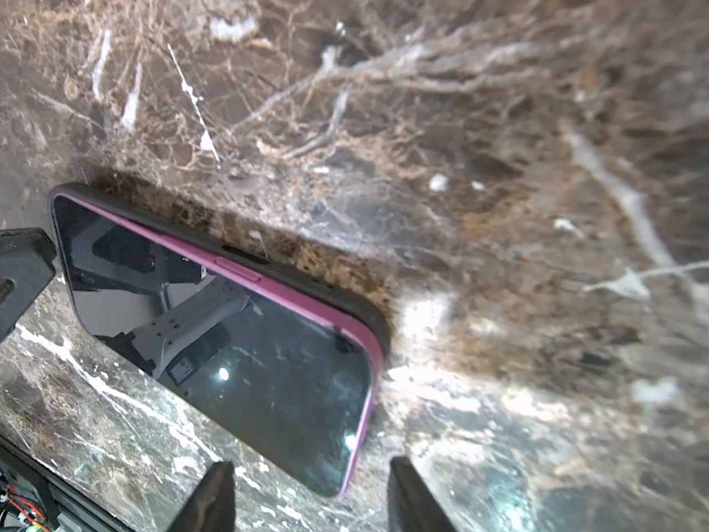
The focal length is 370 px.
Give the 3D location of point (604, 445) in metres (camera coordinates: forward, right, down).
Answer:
(0.106, 0.064, 0.044)

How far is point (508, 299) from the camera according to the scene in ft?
0.329

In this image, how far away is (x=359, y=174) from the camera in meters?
0.102

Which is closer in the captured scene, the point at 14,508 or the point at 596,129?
the point at 596,129

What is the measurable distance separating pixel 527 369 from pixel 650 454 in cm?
3.3

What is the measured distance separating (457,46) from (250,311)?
0.289ft

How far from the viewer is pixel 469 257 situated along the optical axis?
10.0 centimetres

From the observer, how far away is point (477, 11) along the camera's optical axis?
3.16 inches

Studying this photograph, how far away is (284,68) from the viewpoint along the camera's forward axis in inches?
3.88

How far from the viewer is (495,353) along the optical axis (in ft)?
0.351

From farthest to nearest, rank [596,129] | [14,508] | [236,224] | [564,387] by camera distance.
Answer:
[14,508]
[236,224]
[564,387]
[596,129]

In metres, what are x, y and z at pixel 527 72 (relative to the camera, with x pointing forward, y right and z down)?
(0.081, 0.035, -0.037)

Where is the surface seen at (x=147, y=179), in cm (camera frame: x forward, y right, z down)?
(13.2, -7.8, -3.0)

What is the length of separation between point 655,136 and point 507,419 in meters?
0.075

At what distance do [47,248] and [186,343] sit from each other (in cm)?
8.7

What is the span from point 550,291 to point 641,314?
1.8 centimetres

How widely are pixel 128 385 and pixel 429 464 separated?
0.164m

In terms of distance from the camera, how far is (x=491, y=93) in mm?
85

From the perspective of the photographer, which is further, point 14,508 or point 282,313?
point 14,508

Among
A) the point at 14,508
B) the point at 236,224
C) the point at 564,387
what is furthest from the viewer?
the point at 14,508

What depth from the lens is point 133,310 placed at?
148mm

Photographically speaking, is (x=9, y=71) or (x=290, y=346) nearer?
(x=290, y=346)

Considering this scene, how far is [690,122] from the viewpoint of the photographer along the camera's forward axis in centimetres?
7.6
